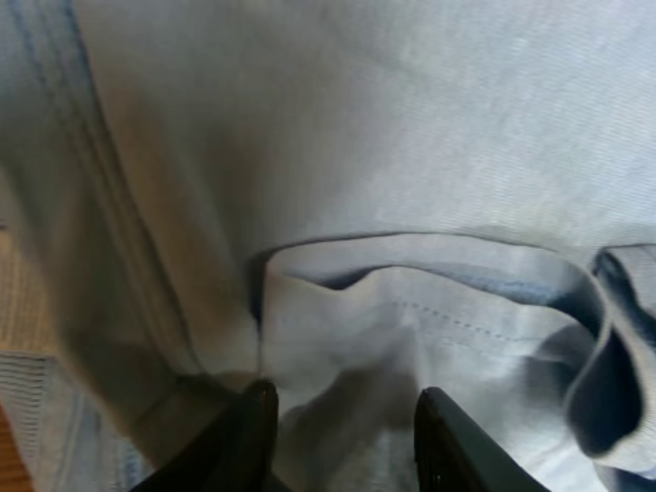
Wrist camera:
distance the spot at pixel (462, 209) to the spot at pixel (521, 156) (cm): 1.7
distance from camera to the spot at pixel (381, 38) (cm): 8.4
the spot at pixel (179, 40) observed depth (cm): 8.3
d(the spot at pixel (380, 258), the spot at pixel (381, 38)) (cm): 4.5
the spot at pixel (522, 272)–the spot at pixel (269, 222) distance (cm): 5.9
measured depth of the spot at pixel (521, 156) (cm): 9.3
